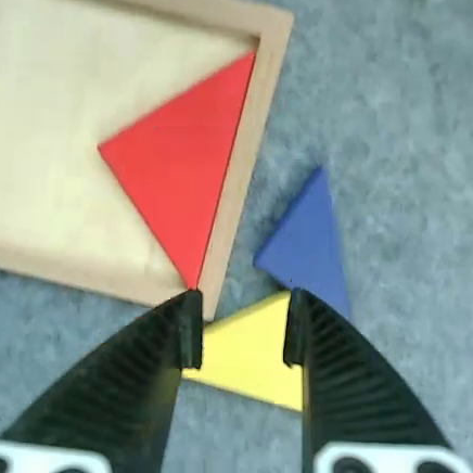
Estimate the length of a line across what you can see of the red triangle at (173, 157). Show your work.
Physical span: about 4.6 cm
Endpoints: (107, 140), (226, 171)
Apparent span = sqrt((226 - 107)^2 + (171 - 140)^2) = 123 px
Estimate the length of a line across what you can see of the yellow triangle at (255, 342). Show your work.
Physical span: about 4.0 cm
Endpoints: (241, 394), (269, 297)
Apparent span = sqrt((269 - 241)^2 + (394 - 297)^2) = 101 px
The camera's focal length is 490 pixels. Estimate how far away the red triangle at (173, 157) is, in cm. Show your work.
Distance = focal length * physical span / apparent span = 490 * 4.6 / 123 = 18.3 cm
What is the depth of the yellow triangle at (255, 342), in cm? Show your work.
Distance = focal length * physical span / apparent span = 490 * 4.0 / 101 = 19.4 cm
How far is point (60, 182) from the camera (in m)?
0.191
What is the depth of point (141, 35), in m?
0.179
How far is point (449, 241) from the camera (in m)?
0.194
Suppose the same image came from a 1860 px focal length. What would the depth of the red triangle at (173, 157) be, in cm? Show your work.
Distance = focal length * physical span / apparent span = 1860 * 4.6 / 123 = 69.6 cm
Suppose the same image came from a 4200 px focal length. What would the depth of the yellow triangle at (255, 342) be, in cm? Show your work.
Distance = focal length * physical span / apparent span = 4200 * 4.0 / 101 = 166.3 cm
